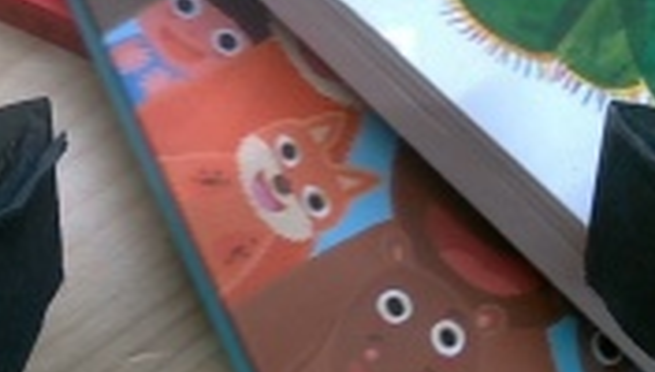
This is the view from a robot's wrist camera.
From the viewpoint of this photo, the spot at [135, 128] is 12.9 centimeters away.
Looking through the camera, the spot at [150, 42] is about 13.2 centimeters away.
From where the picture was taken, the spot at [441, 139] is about 13.0 centimeters away.
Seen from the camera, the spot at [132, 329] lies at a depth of 13.5 centimeters.
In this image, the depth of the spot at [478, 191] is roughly 13.2 centimeters.
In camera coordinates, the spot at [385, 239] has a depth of 13.4 centimeters.
